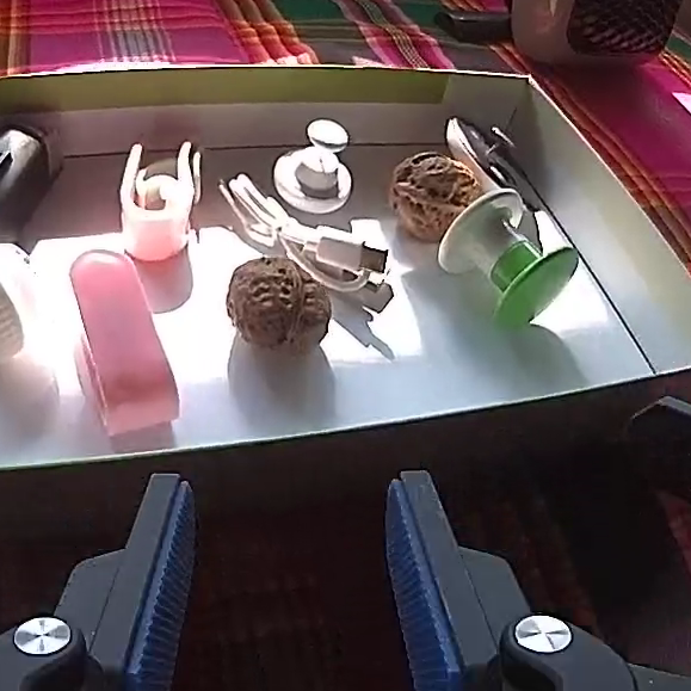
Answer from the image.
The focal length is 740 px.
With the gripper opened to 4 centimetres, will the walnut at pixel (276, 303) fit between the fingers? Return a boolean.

true

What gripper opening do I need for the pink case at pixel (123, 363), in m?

0.02 metres

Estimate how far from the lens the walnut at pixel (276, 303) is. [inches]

7 inches

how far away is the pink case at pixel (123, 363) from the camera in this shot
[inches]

7 inches

